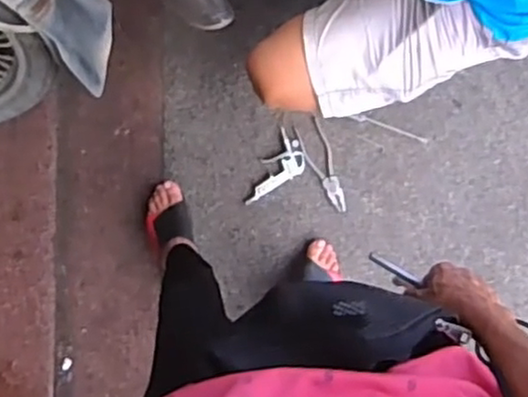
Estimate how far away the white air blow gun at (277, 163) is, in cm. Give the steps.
Endpoints: (291, 127), (249, 205)
Physical size ≈ 17.9 cm
Size in the image = √((291 − 249)² + (205 − 127)²) = 89 px
Focal length ≈ 670 px
Depth = focal length × physical size ÷ size in the image = 670 × 17.9 ÷ 89 = 134.8 cm
